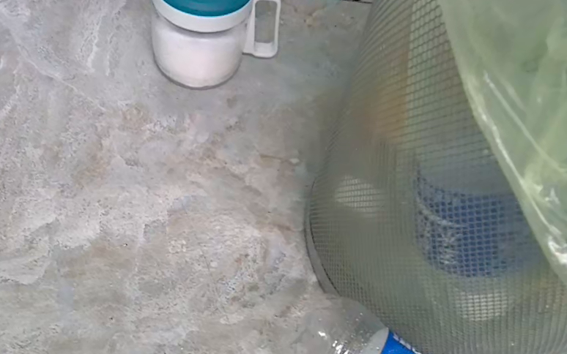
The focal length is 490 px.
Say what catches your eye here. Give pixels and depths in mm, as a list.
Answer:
- teal lid (210,5): 416 mm
- bin (496,62): 188 mm

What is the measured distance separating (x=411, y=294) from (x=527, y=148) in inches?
5.20

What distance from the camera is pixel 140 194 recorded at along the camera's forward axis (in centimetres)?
39.1

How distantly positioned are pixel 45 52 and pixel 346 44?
0.293 metres

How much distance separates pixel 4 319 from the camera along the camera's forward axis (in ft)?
1.005

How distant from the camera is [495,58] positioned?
18.7 cm

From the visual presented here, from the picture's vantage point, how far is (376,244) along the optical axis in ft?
1.013

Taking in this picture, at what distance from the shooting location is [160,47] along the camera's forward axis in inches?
17.90

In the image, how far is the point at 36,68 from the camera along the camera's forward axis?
44.6cm

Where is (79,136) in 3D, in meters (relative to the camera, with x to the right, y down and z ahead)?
(-0.175, -0.032, 0.412)

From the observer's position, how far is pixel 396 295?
0.312 m

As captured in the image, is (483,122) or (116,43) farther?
(116,43)

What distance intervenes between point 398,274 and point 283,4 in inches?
13.72

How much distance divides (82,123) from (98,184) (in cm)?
6.2

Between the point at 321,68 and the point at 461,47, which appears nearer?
the point at 461,47

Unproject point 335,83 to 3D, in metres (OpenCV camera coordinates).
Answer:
(0.043, -0.077, 0.512)

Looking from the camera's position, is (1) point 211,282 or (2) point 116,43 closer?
(1) point 211,282

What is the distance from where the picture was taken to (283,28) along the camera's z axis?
1.782ft
